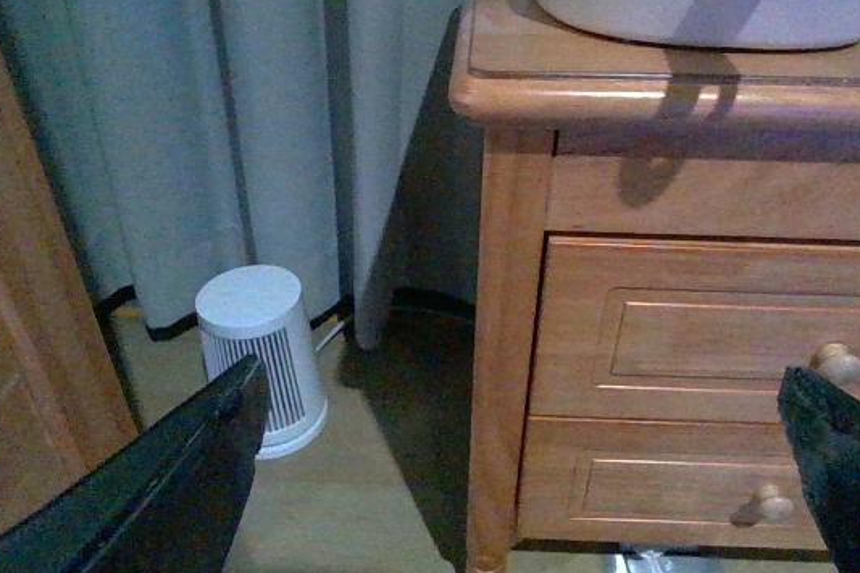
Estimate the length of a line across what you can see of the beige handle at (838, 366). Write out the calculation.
Actual span: about 2.7 cm
Opposite edges: (820, 348), (852, 380)
Apparent span = sqrt((852 - 820)^2 + (380 - 348)^2) = 45 px
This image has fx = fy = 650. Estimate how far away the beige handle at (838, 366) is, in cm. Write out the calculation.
Distance = focal length * actual span / apparent span = 650 * 2.7 / 45 = 39.0 cm
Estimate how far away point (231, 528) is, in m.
0.09
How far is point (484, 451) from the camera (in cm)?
46.5
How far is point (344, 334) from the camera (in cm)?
90.2
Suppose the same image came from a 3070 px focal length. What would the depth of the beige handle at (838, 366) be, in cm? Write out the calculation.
Distance = focal length * actual span / apparent span = 3070 * 2.7 / 45 = 184.2 cm
